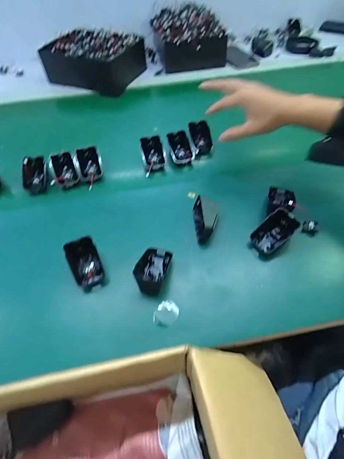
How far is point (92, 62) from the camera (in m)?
0.740
